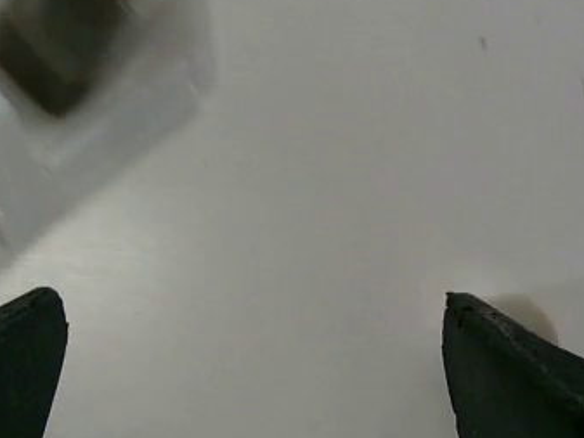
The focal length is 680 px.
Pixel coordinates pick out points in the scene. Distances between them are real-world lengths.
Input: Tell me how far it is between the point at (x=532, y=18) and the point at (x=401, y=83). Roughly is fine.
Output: Measured in 3D, the distance from the point at (x=532, y=18) to the point at (x=401, y=83) is 0.16 m.
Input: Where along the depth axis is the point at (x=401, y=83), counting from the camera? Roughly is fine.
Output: The z-distance from the camera to the point at (x=401, y=83) is 0.46 m.
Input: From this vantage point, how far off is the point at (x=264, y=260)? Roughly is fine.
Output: In this image, the depth of the point at (x=264, y=260) is roughly 0.38 m.
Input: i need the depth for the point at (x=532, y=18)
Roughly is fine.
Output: The picture puts the point at (x=532, y=18) at a depth of 0.55 m.
